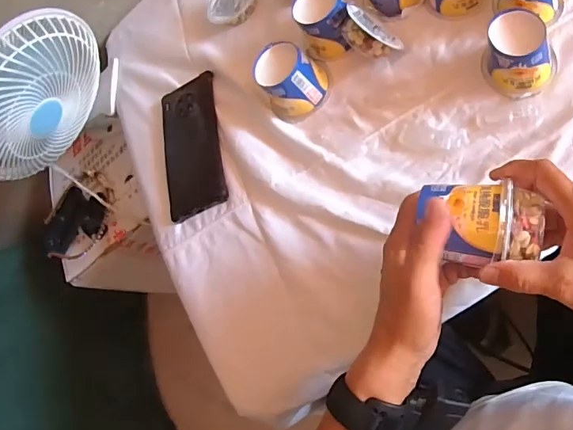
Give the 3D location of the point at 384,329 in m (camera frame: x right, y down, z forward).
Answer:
(0.061, 0.074, 0.304)

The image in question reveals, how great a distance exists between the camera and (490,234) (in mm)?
279

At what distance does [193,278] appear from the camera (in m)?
0.50

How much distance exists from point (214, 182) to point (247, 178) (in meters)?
0.04

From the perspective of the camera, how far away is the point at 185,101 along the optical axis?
55.6 cm

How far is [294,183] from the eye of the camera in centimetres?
46.2

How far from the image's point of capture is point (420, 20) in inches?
17.54

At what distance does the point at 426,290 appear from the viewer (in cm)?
28.0

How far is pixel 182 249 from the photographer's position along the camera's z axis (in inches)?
20.50

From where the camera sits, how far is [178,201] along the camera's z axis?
0.53m

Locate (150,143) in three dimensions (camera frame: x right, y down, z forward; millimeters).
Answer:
(-169, -83, 572)

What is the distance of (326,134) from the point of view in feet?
1.51

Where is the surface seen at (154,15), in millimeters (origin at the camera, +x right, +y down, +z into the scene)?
(-211, -275, 647)
